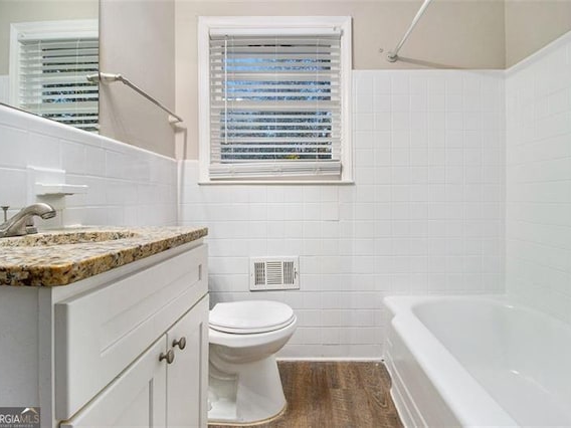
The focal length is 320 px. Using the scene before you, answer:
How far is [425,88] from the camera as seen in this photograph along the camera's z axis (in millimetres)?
1923

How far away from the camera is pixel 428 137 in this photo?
192cm

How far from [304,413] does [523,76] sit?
2164mm

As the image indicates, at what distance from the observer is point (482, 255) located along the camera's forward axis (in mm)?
1921

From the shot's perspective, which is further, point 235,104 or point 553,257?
point 235,104

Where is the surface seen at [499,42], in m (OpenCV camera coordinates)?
(1.34, -1.07, 1.92)

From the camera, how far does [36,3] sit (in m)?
1.00

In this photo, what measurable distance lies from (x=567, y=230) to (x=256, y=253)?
1610 mm

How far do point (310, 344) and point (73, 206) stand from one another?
1480 mm

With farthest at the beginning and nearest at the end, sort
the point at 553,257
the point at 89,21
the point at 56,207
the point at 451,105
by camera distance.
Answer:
the point at 451,105, the point at 553,257, the point at 89,21, the point at 56,207

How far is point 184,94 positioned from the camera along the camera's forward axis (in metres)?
2.04

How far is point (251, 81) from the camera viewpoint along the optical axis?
79.2 inches

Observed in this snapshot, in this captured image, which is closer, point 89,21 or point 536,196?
point 89,21

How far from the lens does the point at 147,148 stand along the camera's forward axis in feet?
5.58

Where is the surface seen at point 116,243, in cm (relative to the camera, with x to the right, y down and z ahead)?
(-36, 6, 69)

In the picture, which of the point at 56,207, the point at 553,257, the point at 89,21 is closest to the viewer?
the point at 56,207

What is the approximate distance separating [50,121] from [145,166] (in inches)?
23.1

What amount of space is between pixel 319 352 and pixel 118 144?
5.23 feet

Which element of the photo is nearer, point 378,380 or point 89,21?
point 89,21

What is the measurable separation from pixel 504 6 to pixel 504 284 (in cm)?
174

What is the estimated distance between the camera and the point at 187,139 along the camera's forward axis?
6.70ft

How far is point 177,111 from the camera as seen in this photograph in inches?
80.6

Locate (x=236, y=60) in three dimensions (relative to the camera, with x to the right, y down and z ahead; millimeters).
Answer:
(-305, -965, 2008)
